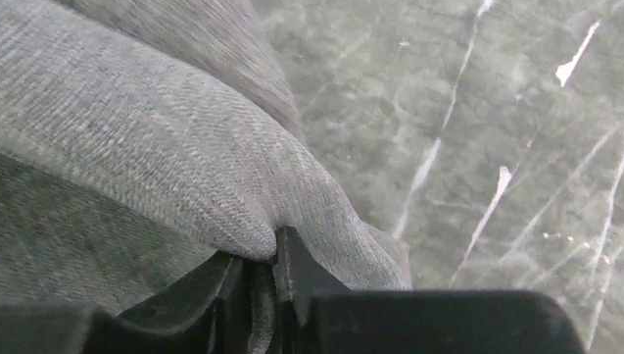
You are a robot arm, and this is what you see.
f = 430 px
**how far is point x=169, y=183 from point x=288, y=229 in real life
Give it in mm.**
42 millimeters or so.

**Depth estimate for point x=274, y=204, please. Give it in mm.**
Depth: 130 millimeters.

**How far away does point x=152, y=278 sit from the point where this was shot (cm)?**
Somewhere near 14 centimeters.

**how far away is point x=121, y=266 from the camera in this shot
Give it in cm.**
Its depth is about 14 centimeters.

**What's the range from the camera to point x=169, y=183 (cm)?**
Looks like 11 centimeters.

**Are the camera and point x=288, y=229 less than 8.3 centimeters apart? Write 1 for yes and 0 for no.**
0

